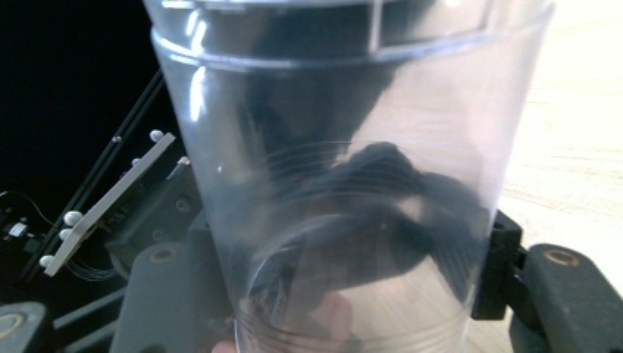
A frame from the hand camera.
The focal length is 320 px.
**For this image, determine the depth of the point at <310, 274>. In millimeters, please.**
About 65 millimeters.

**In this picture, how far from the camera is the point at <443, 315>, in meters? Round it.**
About 0.07 meters.

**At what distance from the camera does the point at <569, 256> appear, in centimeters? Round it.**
About 7 centimeters.

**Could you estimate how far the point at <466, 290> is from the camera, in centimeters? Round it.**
About 7 centimeters.

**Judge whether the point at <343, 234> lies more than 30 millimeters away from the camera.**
Yep.

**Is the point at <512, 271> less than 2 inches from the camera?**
Nope.

